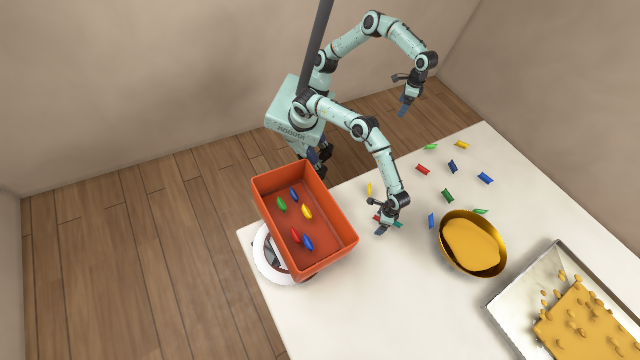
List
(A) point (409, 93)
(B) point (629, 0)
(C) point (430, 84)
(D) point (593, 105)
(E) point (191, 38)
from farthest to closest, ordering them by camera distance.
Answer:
(C) point (430, 84) → (D) point (593, 105) → (B) point (629, 0) → (E) point (191, 38) → (A) point (409, 93)

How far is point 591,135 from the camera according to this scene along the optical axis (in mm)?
2163

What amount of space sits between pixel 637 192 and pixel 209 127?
11.636ft

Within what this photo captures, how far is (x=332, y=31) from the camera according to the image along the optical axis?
6.226 feet

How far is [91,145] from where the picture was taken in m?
1.64

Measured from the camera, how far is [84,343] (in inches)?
52.82

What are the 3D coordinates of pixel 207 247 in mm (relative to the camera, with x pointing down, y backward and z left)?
(459, -1694, 764)

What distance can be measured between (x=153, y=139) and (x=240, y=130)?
0.66 meters

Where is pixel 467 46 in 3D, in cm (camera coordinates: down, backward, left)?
(-147.7, -275.7, -163.1)

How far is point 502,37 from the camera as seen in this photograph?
8.051ft

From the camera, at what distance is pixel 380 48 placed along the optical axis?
7.590ft

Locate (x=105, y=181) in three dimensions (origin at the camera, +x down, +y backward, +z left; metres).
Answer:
(0.011, -1.830, 1.574)

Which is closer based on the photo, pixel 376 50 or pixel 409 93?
pixel 409 93

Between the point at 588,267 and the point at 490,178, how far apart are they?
554 millimetres

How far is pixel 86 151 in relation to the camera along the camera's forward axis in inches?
65.13

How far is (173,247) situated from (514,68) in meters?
3.38

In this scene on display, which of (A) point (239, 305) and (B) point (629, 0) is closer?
(A) point (239, 305)

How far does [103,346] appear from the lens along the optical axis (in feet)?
4.42

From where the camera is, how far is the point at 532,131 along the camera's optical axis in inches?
99.37

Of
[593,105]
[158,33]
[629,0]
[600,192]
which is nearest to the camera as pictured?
[158,33]

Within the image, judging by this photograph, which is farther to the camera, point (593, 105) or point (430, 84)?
point (430, 84)

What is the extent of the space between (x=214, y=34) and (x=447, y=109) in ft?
8.29

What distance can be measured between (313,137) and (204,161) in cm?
119.5
